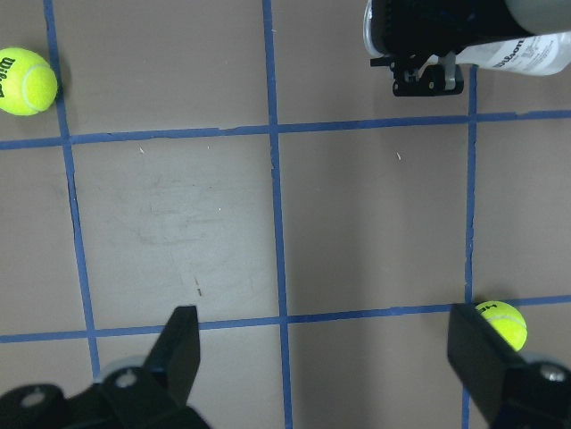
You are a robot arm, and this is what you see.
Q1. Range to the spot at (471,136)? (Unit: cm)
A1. The depth is 50.5 centimeters.

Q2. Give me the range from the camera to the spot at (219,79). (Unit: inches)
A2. About 18.8 inches from the camera.

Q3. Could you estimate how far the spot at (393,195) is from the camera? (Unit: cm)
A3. It's 51.1 centimeters away.

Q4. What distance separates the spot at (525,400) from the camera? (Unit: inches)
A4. I'd say 3.1 inches.

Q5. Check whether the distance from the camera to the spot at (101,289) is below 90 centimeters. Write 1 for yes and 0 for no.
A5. 1

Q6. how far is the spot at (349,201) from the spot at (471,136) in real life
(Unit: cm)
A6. Around 16.7 centimeters.

